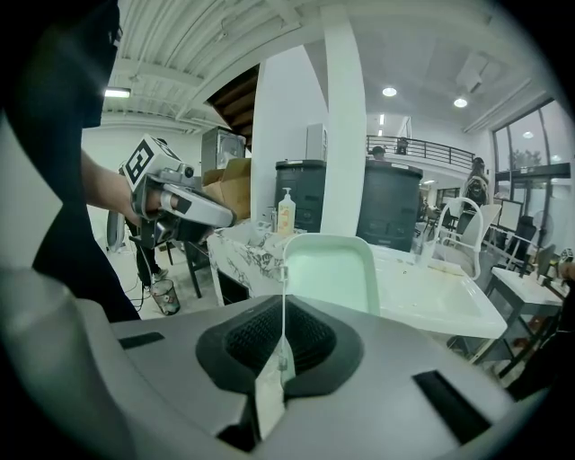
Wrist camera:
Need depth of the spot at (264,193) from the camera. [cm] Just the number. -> 143.2
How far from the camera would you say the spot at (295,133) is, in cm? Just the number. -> 178.8
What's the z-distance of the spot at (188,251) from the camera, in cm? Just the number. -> 105.1
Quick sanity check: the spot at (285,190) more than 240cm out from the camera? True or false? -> false
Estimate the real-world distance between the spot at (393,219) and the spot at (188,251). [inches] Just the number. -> 67.8
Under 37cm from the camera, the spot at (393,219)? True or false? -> false
